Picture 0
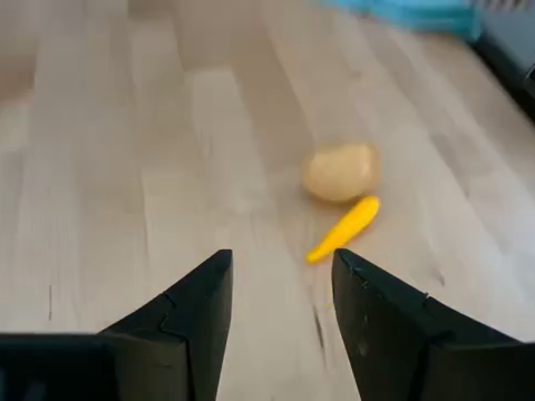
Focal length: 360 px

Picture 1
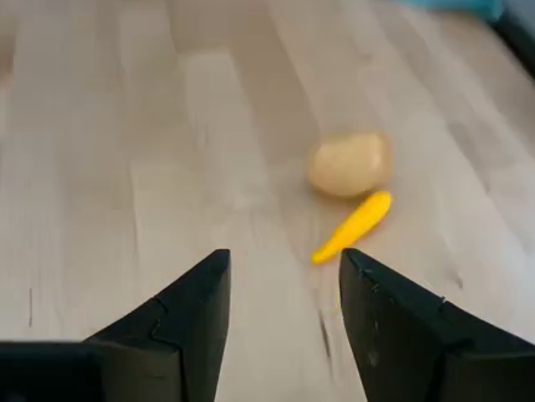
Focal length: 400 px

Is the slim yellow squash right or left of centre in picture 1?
right

